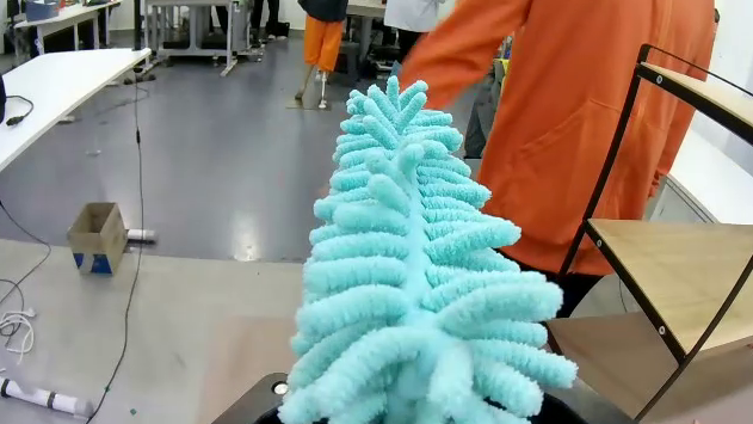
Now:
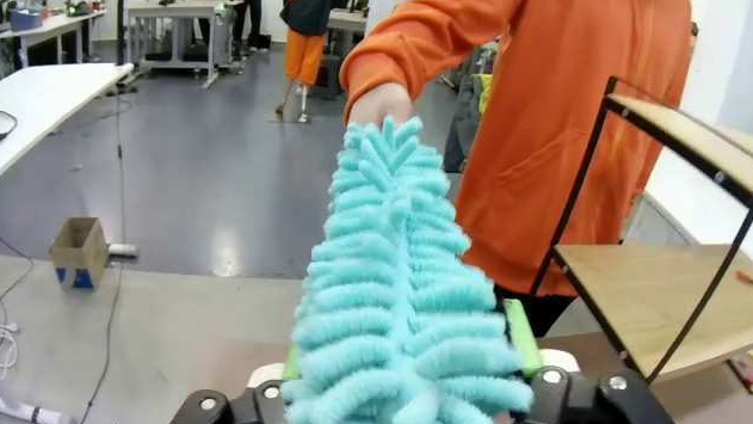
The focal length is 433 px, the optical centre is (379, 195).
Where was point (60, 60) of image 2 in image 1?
[77, 48]
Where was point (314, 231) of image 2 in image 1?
hidden
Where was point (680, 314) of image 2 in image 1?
[716, 291]
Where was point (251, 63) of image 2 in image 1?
[269, 51]
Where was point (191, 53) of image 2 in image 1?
[209, 41]
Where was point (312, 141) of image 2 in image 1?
[331, 127]
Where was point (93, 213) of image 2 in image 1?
[112, 198]
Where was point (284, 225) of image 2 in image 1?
[304, 210]
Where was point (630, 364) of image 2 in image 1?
[668, 341]
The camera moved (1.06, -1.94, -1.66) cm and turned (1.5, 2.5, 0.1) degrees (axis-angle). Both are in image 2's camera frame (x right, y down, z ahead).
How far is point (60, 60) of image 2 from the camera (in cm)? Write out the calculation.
Match in image 1: (77, 48)
Lens distortion: too large to triangulate
Depth ≈ 346.7 cm
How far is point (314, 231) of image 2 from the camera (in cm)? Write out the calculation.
Match in image 1: hidden, so can't triangulate
Depth ≈ 224.5 cm
